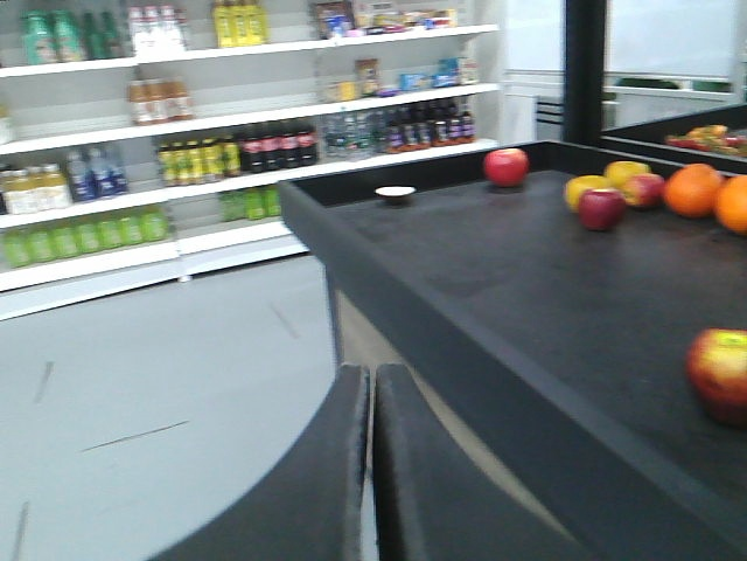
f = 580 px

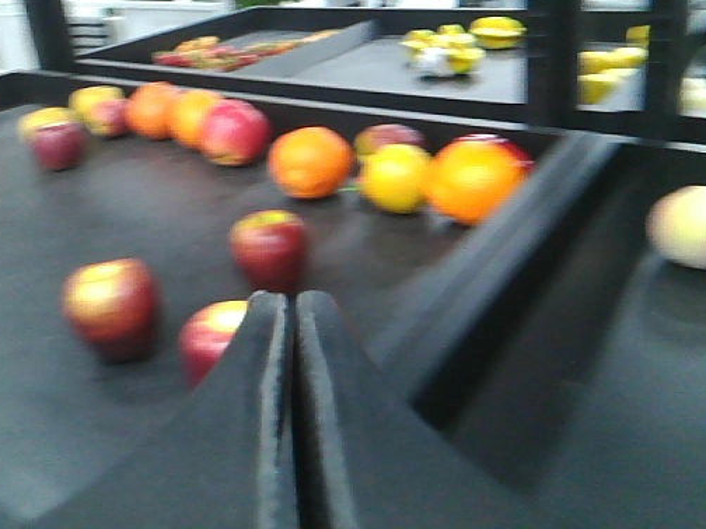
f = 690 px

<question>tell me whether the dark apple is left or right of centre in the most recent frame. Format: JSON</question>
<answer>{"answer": "left"}</answer>
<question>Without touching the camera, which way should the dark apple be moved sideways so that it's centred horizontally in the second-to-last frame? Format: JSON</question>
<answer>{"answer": "left"}</answer>
